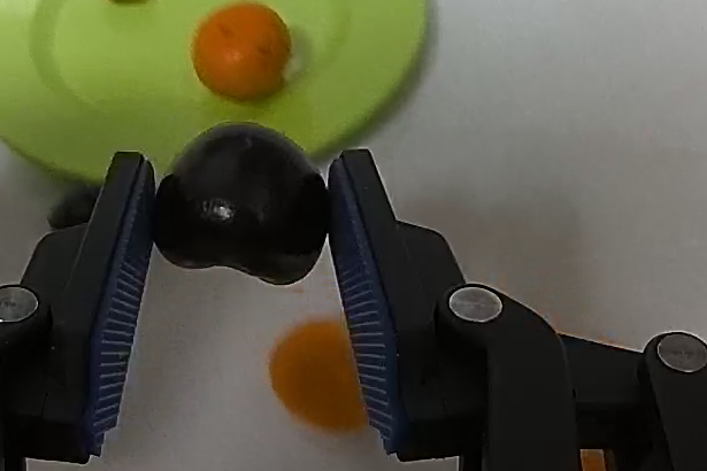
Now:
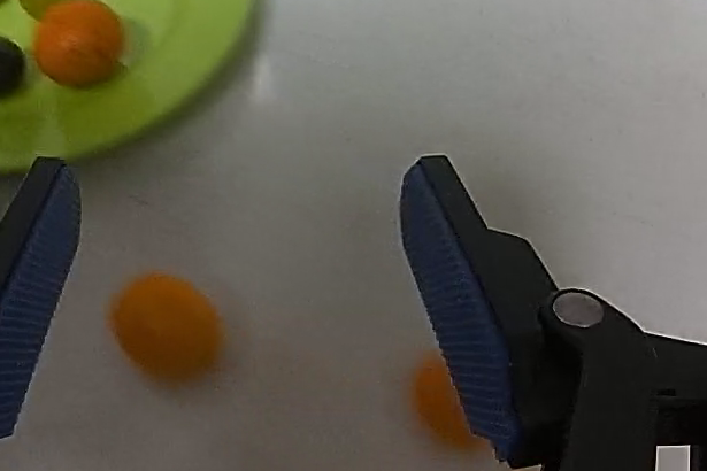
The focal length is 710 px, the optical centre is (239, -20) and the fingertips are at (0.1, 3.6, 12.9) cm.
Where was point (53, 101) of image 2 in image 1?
[204, 111]
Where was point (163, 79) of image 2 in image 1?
[328, 98]
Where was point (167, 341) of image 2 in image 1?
[330, 392]
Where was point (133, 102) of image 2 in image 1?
[295, 121]
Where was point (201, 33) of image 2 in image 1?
[370, 52]
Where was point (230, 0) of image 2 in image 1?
[400, 18]
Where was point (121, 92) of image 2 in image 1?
[282, 108]
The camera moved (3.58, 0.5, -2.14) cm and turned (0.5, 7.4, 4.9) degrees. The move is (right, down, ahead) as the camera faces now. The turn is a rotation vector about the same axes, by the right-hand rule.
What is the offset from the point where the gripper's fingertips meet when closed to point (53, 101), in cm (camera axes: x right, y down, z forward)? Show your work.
Match in image 1: (204, 111)
Lens distortion: too large to triangulate
Estimated depth ~ 30.7 cm
Right of the camera ~ -8.3 cm
Down from the camera ~ 5.4 cm
Offset = (right, down, depth) - fingertips = (-8.3, 5.4, 30.7) - (0.1, 3.6, 12.9) = (-8.4, 1.8, 17.8) cm
Would the fingertips close on that exact spot? no
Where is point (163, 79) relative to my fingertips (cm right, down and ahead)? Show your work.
Match in image 1: (328, 98)
Lens distortion: small
Without the rotation = (328, 98) rotated by (-0.5, -7.4, -4.9) degrees = (246, 99)
Parallax in x = 246 - 163 = 83 px
Pixels from centre = 246 - 239 = 7 px
Depth = (focal length * move right - pixels from centre * move ahead) / parallax = (710 * 3.58 - 7 * (-2.14)) / 83 = (2541.8 - (-14.98)) / 83 = 2556.78 / 83 = 30.8 cm
Right of the camera = (x - centre x) * depth / focal length = (163 - 239) * 30.8 / 710 = -3.3 cm
Down from the camera = (y - centre y) * depth / focal length = (79 - (-20)) * 30.8 / 710 = 4.3 cm
Offset = (right, down, depth) - fingertips = (-3.3, 4.3, 30.8) - (0.1, 3.6, 12.9) = (-3.4, 0.7, 17.9) cm
Would the fingertips close on that exact spot? no
